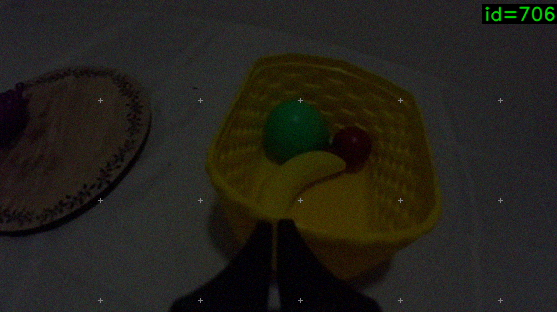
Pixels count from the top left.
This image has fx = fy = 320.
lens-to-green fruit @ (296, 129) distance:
342 mm.
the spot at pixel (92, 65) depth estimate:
458 mm.
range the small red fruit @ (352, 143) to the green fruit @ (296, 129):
69 mm.
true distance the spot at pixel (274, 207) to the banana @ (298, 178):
45 mm.
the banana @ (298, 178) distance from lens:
322 mm.
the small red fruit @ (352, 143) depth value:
361 mm.
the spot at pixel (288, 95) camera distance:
372 mm.
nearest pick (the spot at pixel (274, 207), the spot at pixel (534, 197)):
The spot at pixel (274, 207).
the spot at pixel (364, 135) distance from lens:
367 mm.
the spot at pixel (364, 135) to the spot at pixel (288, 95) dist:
100 mm.
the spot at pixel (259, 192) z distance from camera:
307 mm.
